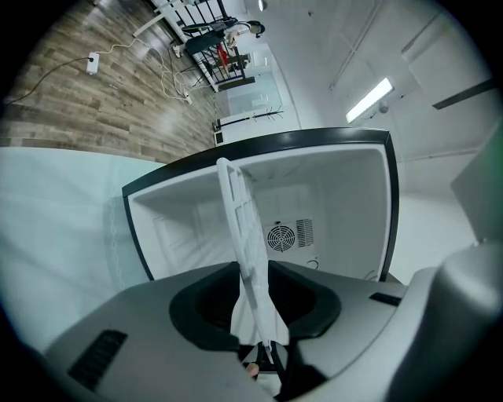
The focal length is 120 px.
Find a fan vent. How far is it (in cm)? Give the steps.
Location: (281, 236)
Edge pixels: (275, 250), (287, 226)
Apparent span = √((287 − 275)² + (250 − 226)²) = 27 px
Physical span ≈ 8.1 cm
Distance = focal length × physical span / apparent span = 120 × 8.1 / 27 = 36.0 cm
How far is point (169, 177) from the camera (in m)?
0.142
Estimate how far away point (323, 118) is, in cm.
223.3
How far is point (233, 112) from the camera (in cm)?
275.1
